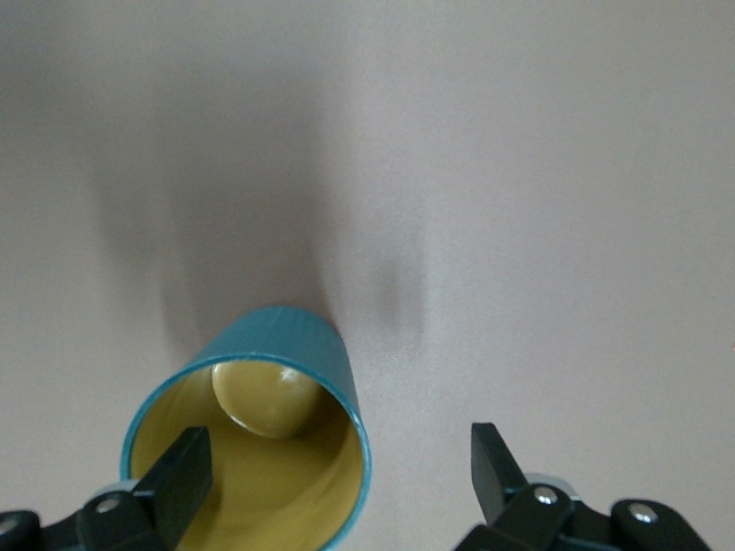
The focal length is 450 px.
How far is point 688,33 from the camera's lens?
0.787 ft

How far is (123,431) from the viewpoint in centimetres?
23.5

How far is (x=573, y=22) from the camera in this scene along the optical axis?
0.767 ft

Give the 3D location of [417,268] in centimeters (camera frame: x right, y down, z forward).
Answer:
(2.5, -0.5, 24.0)

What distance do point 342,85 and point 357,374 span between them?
15.3 cm

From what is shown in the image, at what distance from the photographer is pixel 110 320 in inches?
8.99

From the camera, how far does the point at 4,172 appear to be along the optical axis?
0.22 meters

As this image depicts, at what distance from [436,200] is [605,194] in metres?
0.10

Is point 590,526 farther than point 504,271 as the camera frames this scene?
No

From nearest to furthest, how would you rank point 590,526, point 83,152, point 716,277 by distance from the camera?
point 590,526 < point 83,152 < point 716,277

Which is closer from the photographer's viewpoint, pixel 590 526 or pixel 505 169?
pixel 590 526

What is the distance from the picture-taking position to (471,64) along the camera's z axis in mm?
232

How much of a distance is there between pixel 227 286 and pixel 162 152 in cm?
7.5

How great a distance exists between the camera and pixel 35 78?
0.702 ft

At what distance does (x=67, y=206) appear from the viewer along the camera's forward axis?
221 mm

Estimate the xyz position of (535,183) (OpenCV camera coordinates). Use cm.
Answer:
(9.0, -5.1, 24.1)

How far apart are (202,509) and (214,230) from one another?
5.09 inches

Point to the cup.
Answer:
(286, 346)
